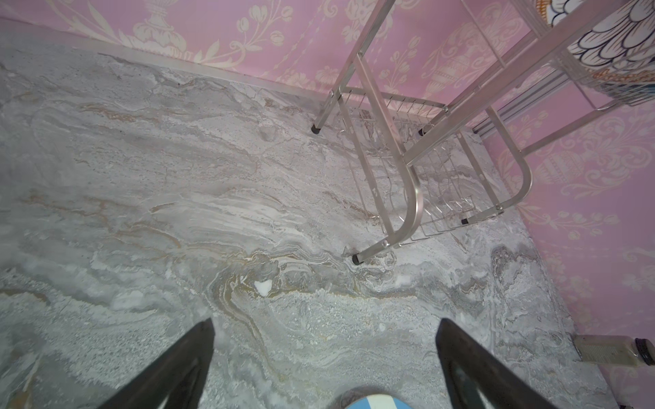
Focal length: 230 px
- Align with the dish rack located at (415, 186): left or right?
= right
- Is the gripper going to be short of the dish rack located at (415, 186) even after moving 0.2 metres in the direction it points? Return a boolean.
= false
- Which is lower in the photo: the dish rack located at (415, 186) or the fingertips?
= the fingertips
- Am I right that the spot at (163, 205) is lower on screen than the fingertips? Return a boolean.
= false
